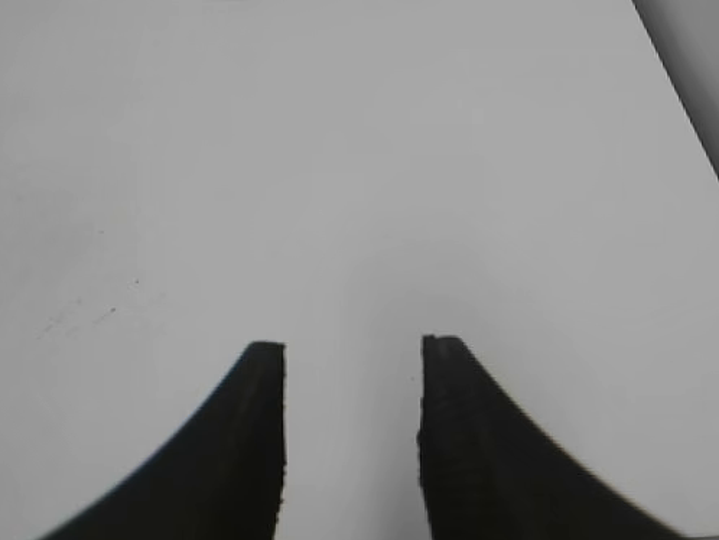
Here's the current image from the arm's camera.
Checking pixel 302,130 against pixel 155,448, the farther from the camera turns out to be pixel 302,130.
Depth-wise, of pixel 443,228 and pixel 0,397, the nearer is pixel 0,397.
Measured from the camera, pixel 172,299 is 42.0cm away.
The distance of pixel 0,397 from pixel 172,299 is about 10.2cm.
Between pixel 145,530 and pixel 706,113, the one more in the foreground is pixel 145,530.
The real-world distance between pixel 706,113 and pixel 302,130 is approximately 29.4cm.
